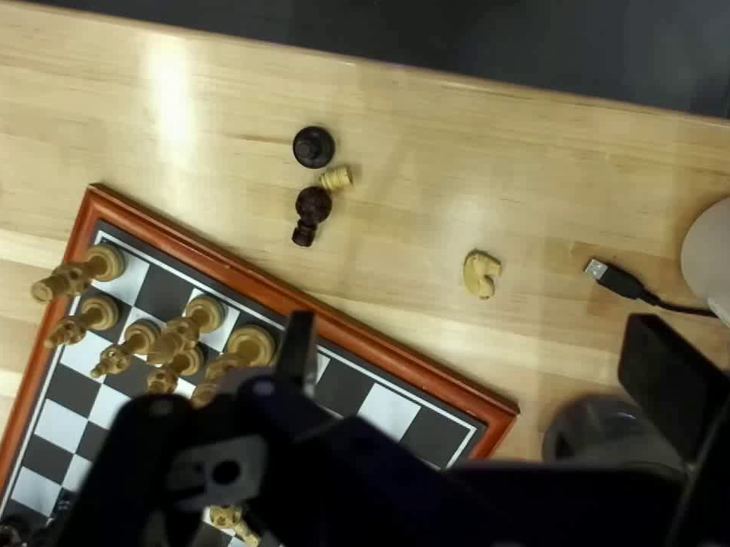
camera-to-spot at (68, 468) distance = 49.8 centimeters.
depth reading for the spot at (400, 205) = 41.3 centimeters.
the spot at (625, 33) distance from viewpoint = 109.6 centimeters.
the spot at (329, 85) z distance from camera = 39.6 centimeters.
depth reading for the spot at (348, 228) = 42.2 centimeters.
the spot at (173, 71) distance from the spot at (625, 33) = 100.3 centimeters.
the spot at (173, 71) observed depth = 40.7 centimeters.
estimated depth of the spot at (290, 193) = 42.0 centimeters.
